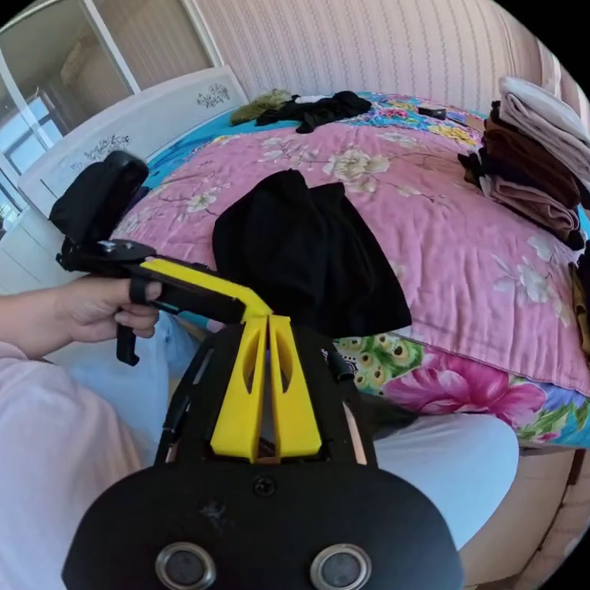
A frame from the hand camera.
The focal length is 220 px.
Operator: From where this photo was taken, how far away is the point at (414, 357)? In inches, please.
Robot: 9.4 in.
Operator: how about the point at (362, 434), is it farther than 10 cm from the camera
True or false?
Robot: False.
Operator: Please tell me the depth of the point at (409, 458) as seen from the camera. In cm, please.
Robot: 18.9 cm.
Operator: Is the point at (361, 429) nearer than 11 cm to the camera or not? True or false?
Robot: True.
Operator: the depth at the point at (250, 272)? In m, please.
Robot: 0.296 m.
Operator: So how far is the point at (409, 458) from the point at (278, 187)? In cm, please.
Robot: 43.8 cm.
